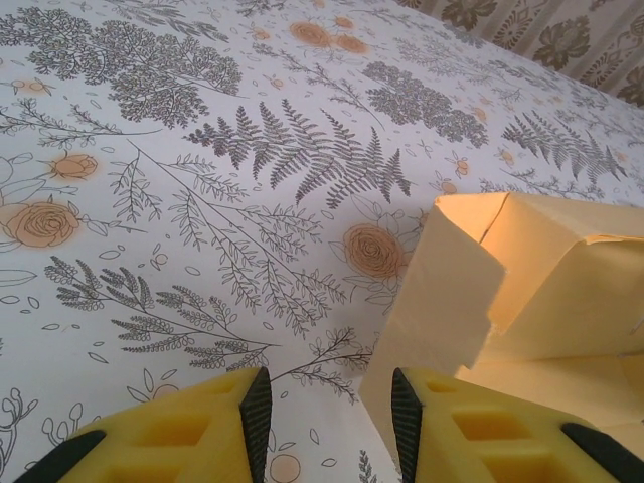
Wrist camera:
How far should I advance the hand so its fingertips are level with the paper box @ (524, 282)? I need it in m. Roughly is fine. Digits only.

0.06

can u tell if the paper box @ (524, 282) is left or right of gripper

right

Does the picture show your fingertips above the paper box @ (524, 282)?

no

